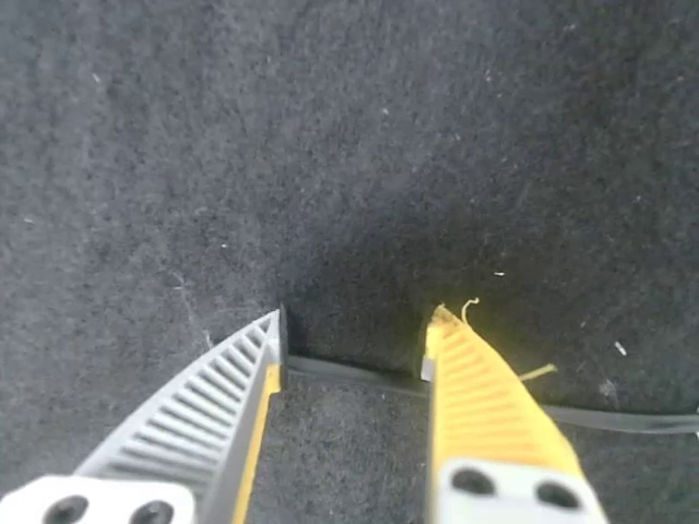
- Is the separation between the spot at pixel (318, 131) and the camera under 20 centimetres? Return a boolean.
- True
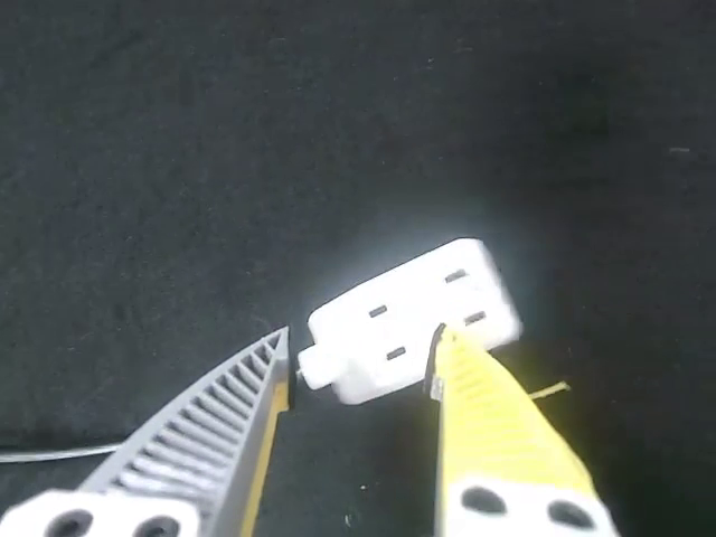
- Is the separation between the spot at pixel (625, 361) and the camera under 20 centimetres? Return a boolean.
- True
